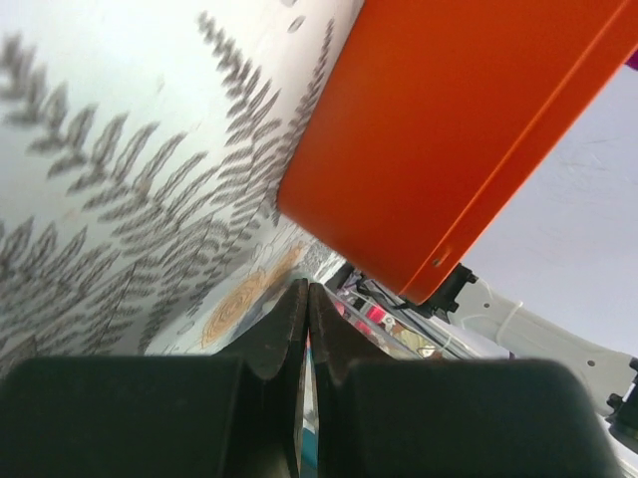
**What's the camera depth reading for pixel (412, 120) in millimeters?**
The range from the camera to pixel (412, 120) is 102 mm.

**Is it the case that pixel (361, 78) lies farther from the camera than pixel (89, 446)? (Y/N)**
Y

**What distance separates pixel (395, 319) from the camera in millimeters?**
Relative to the camera, pixel (395, 319) sits at a depth of 847 mm.

**Find which of pixel (140, 401) and pixel (440, 46) lies farther from the camera.**
Ranking pixel (140, 401) and pixel (440, 46) by depth, the farther comes out as pixel (440, 46).

**Range to pixel (295, 260) in millimeters?**
From where the picture was taken, pixel (295, 260) is about 217 mm away.

**Judging from the image, how far is pixel (89, 446) from pixel (440, 46) in millimeters?**
The estimated distance from pixel (440, 46) to pixel (89, 446) is 101 mm.

